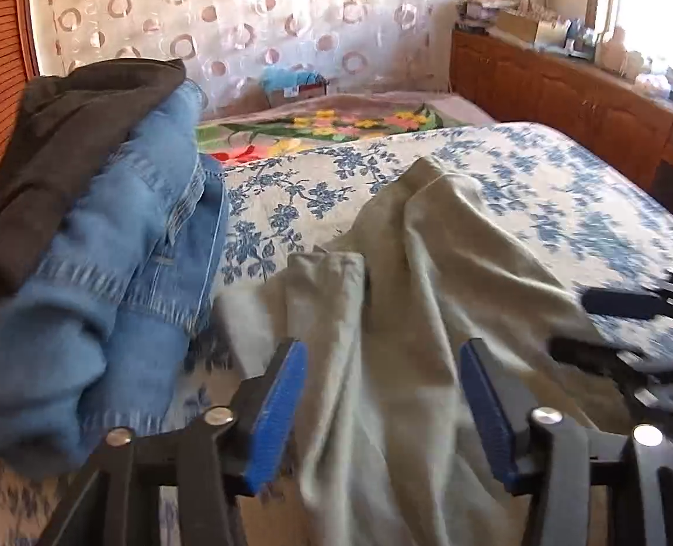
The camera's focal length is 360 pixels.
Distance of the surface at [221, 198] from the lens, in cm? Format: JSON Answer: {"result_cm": 26.6}
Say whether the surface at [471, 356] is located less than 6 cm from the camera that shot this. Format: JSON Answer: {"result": false}
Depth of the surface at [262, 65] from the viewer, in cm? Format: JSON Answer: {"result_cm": 170.9}
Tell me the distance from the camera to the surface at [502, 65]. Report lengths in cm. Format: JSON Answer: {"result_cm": 150.7}
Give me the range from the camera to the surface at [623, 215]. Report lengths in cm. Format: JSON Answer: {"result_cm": 27.4}
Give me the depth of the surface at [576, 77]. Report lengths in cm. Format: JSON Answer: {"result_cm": 109.3}
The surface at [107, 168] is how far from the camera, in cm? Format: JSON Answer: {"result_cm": 15.3}
